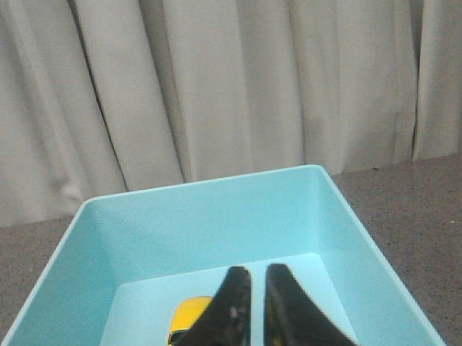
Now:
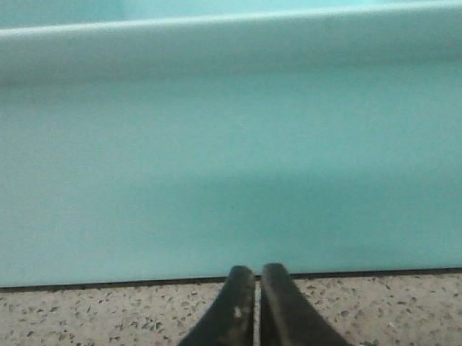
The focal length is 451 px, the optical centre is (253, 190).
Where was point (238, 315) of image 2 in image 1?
on the gripper
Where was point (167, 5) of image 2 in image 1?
[145, 252]
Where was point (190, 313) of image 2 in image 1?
out of view
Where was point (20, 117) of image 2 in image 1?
out of view
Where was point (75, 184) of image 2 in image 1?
out of view
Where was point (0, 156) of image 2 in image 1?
out of view
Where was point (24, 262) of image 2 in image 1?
out of view
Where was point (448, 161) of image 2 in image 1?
out of view
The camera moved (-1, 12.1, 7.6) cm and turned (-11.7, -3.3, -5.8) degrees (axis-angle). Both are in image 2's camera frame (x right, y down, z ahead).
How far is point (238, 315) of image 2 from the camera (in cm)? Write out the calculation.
Same point in image 1: it moves with the camera, so can't triangulate
Depth by eye ≈ 8.5 cm
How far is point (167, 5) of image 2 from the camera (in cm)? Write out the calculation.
Same point in image 1: (145, 252)
Lens distortion: small
With the camera's turn undone = (145, 252) rotated by (11.7, 3.3, 5.8) degrees = (172, 150)
Disparity in y = 150 − 5 = 145 px
Pixels from centre = 150 − 190 = -40 px
Depth = (focal length × move down − pixels from centre × move ahead) / disparity = (451 × 12.1 − (-40) × 7.6) / 145 = (5457.1 − (-304)) / 145 = 5761.1 / 145 = 39.7 cm
